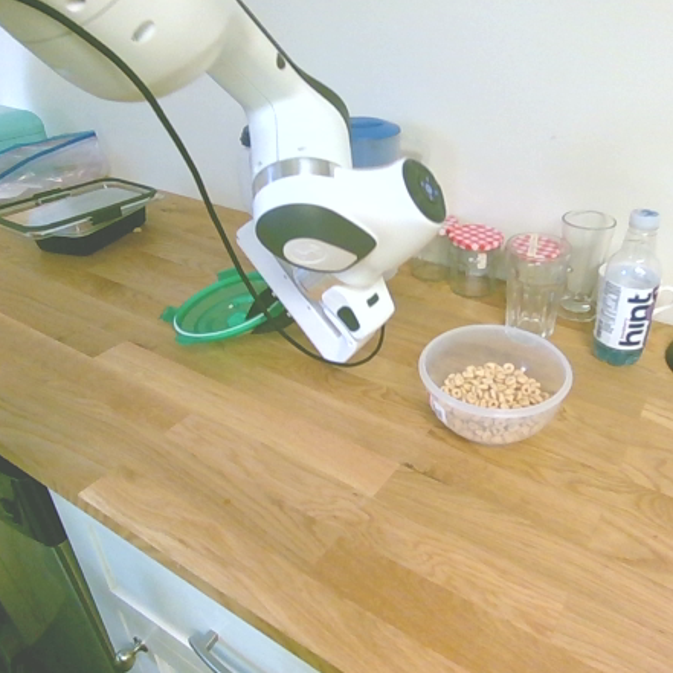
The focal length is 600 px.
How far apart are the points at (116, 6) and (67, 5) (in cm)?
2.2
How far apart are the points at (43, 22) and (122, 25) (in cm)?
3.6
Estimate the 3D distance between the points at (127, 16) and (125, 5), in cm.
0.5
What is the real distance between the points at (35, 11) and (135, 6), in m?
0.04
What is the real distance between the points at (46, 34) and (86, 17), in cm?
2.5
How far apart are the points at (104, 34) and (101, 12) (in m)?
0.01
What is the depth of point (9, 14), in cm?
29.5
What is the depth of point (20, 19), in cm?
29.7
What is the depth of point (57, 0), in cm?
28.7
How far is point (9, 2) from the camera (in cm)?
28.6
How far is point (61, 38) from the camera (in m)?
0.30
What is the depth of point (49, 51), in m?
0.32
